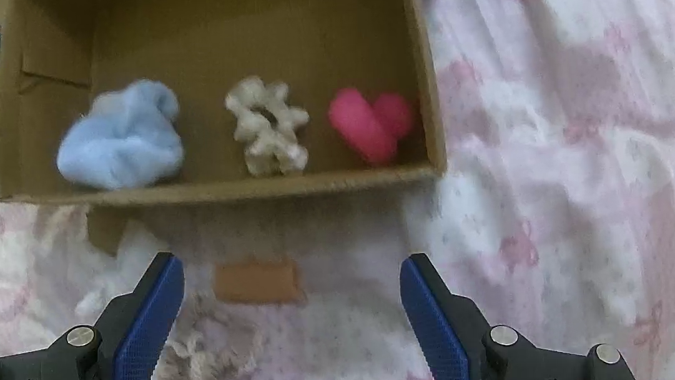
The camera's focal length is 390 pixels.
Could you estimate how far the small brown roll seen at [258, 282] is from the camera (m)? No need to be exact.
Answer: 0.21 meters.
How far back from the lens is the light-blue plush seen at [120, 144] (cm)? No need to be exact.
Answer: I'd say 22 centimeters.
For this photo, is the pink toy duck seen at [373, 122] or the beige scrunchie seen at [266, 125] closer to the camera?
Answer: the pink toy duck
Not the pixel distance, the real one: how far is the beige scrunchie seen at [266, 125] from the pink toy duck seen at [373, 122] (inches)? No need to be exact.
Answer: Roughly 3 inches in a straight line.
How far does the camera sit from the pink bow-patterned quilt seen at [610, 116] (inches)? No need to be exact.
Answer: Its depth is about 7 inches.
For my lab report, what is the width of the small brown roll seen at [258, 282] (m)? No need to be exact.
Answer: It's about 0.03 meters across.
